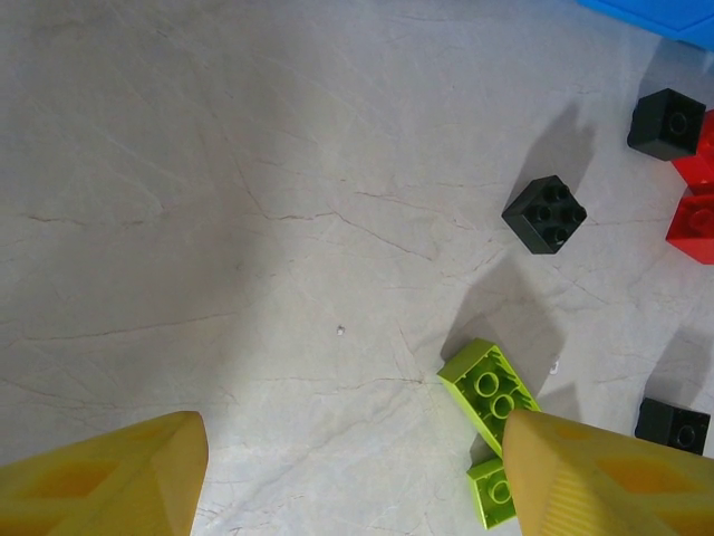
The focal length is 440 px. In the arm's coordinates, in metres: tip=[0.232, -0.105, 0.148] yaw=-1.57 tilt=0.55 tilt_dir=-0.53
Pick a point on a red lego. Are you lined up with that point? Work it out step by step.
Red lego: pixel (690, 233)
Spot straight below the gripper: (273, 342)
Gap right in the image ≈ 0.257 m
Gap up in the image ≈ 0.058 m
Image right, in the arm's axes = (cos(yaw), sin(yaw)) = (cos(-1.57), sin(-1.57)) = (0.001, -1.000)
Image up, in the arm's axes = (-sin(yaw), cos(yaw)) = (1.000, 0.001)
Move = gap right · image right + gap up · image up = 0.257 · (0.001, -1.000) + 0.058 · (1.000, 0.001) = (0.058, -0.257) m
Target = tip + move = (0.232, -0.105) + (0.058, -0.257) = (0.290, -0.362) m
Distance to move = √(0.058² + (-0.257)²) = 0.263 m
Lined up (within 0.02 m)? 0.263 ≥ 0.02, so no
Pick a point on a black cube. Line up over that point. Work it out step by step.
Black cube: pixel (667, 120)
Spot straight below the gripper: (273, 342)
Gap right in the image ≈ 0.223 m
Gap up in the image ≈ 0.123 m
Image right, in the arm's axes = (cos(yaw), sin(yaw)) = (cos(-1.57), sin(-1.57)) = (0.001, -1.000)
Image up, in the arm's axes = (-sin(yaw), cos(yaw)) = (1.000, 0.001)
Move = gap right · image right + gap up · image up = 0.223 · (0.001, -1.000) + 0.123 · (1.000, 0.001) = (0.123, -0.223) m
Target = tip + move = (0.232, -0.105) + (0.123, -0.223) = (0.355, -0.328) m
Distance to move = √(0.123² + (-0.223)²) = 0.255 m
Lined up already (within 0.02 m)? 0.255 ≥ 0.02, so no
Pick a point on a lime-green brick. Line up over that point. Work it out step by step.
Lime-green brick: pixel (480, 379)
Spot straight below the gripper: (273, 342)
Gap right in the image ≈ 0.109 m
Gap up in the image ≈ -0.023 m
Image right, in the arm's axes = (cos(yaw), sin(yaw)) = (cos(-1.57), sin(-1.57)) = (0.001, -1.000)
Image up, in the arm's axes = (-sin(yaw), cos(yaw)) = (1.000, 0.001)
Move = gap right · image right + gap up · image up = 0.109 · (0.001, -1.000) + (-0.023) · (1.000, 0.001) = (-0.023, -0.109) m
Target = tip + move = (0.232, -0.105) + (-0.023, -0.109) = (0.209, -0.214) m
Distance to move = √((-0.023)² + (-0.109)²) = 0.111 m
Lined up already (within 0.02 m)? 0.111 ≥ 0.02, so no
